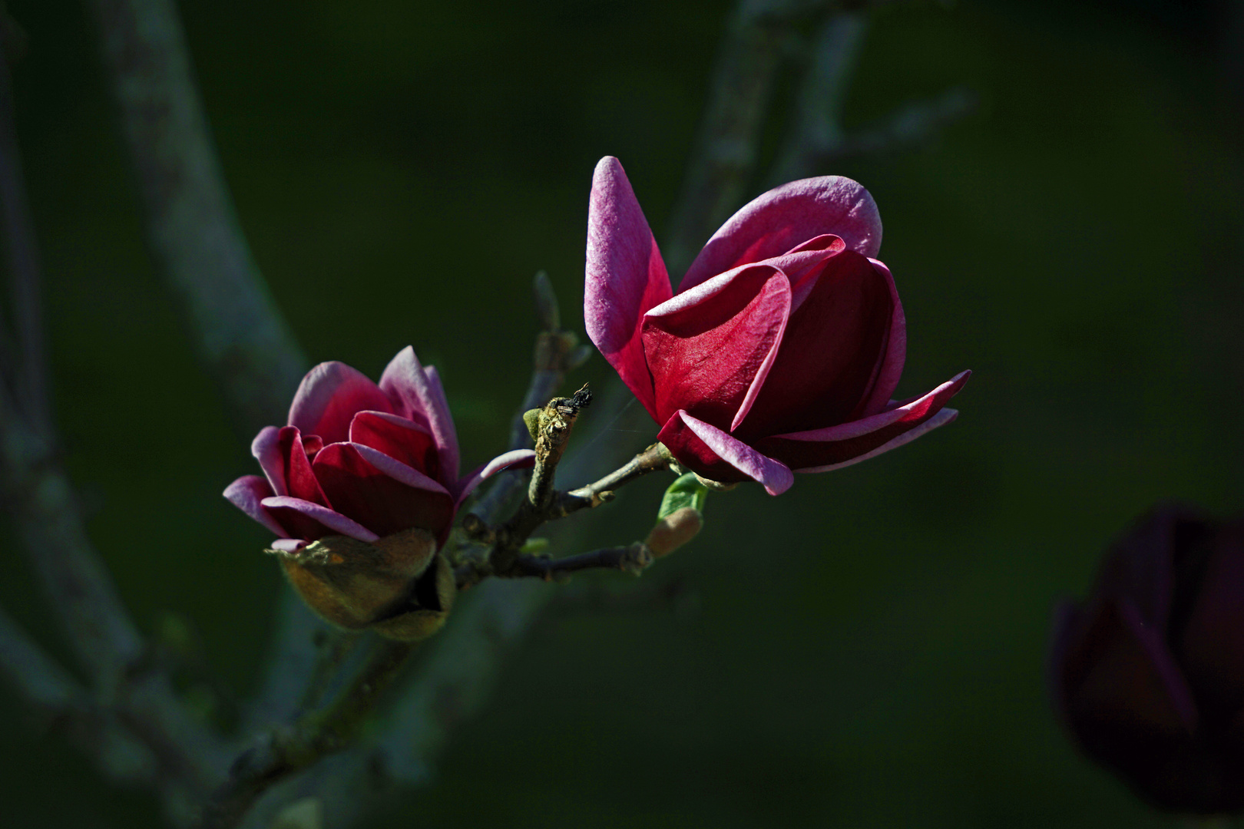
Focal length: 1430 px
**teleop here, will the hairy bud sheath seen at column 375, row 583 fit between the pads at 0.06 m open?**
Yes.

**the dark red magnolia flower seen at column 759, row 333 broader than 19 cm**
No.

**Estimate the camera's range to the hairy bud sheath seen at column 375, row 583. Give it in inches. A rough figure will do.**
15 in.

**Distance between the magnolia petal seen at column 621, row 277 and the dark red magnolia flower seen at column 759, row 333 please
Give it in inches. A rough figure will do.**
2 in.

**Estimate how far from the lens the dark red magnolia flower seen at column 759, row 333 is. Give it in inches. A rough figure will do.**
14 in.

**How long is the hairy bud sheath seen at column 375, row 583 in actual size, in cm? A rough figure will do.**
5 cm.

